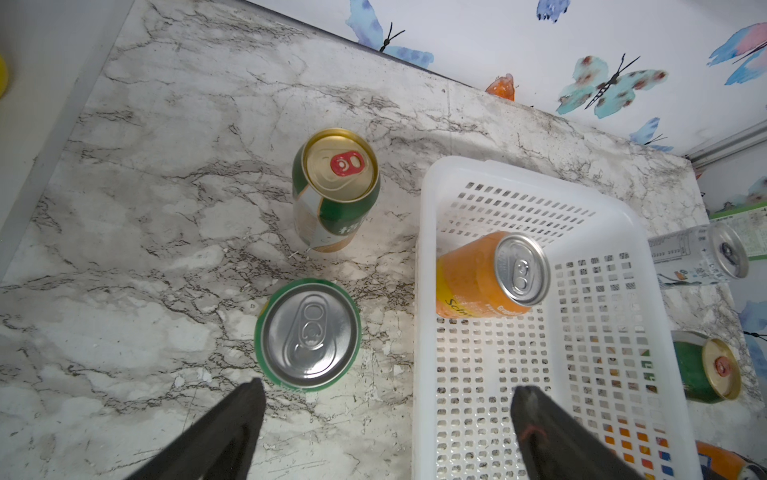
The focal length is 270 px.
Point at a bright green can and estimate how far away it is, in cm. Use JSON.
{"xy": [307, 325], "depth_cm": 15.5}
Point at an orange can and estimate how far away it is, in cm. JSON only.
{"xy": [493, 275], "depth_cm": 19.4}
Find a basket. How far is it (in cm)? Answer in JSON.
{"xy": [589, 347], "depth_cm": 30.3}
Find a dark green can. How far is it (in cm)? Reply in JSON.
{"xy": [696, 362], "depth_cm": 25.6}
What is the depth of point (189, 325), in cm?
23.0
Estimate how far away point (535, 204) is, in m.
0.274
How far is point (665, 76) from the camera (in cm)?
40.8
